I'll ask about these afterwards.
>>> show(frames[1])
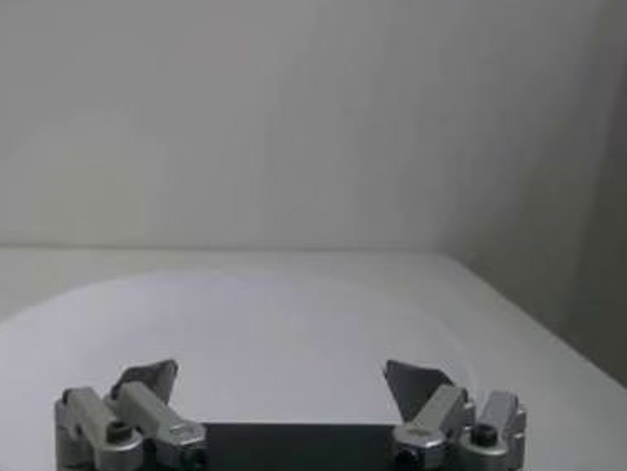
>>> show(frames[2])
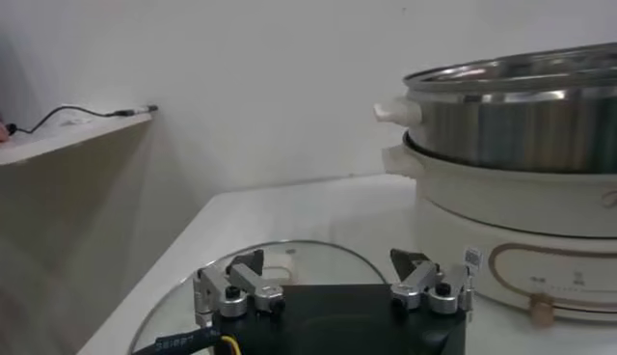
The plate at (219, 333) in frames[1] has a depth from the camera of 426 mm.
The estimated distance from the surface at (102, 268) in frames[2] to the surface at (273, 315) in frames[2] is 900 mm.
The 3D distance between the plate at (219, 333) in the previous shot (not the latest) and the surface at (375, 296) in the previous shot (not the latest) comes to 131 mm.
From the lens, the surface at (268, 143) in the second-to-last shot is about 645 mm away.
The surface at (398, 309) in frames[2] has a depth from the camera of 150 mm.
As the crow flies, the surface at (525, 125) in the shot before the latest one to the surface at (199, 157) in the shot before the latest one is 389 mm.
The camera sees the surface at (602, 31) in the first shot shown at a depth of 663 mm.
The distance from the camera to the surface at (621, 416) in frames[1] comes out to 366 mm.
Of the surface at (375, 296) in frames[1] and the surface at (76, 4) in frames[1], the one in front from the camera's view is the surface at (375, 296) in frames[1].
